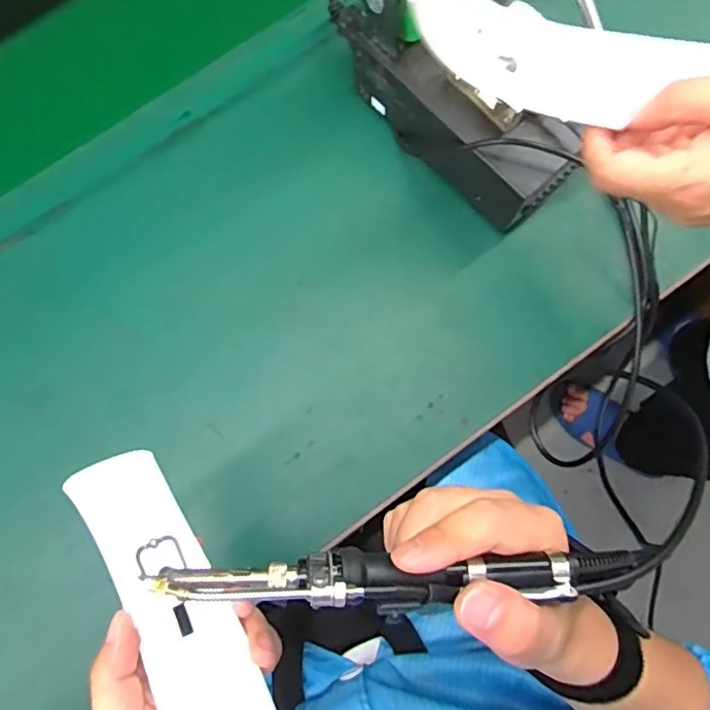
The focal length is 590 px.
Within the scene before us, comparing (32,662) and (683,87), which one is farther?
(32,662)

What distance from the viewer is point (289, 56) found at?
0.503 meters

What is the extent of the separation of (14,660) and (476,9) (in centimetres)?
53.3

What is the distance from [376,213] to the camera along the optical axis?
483mm

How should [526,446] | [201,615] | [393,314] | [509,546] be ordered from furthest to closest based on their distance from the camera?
[526,446]
[393,314]
[201,615]
[509,546]

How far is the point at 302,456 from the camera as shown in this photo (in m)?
0.449

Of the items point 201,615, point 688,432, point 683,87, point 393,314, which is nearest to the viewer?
point 683,87

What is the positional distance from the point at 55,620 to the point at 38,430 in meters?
0.145

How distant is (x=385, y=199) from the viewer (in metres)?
0.483

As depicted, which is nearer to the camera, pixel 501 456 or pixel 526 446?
pixel 501 456

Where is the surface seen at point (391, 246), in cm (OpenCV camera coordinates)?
(3.0, -8.8, 47.8)

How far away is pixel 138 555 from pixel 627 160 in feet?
1.070

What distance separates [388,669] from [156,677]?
0.711 ft

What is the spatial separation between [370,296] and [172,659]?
28.8 cm

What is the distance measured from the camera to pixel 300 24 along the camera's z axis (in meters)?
0.510

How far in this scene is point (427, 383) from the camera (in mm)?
459

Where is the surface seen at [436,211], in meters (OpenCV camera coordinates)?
(0.066, -0.116, 0.476)

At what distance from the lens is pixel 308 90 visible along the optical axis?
49.7cm

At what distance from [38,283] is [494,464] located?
17.98 inches

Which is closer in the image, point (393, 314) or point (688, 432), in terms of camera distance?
point (393, 314)

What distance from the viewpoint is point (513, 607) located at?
234 millimetres

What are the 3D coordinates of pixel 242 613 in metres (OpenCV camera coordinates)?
(-0.061, 0.140, 0.319)

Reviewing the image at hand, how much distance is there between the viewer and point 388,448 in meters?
0.446
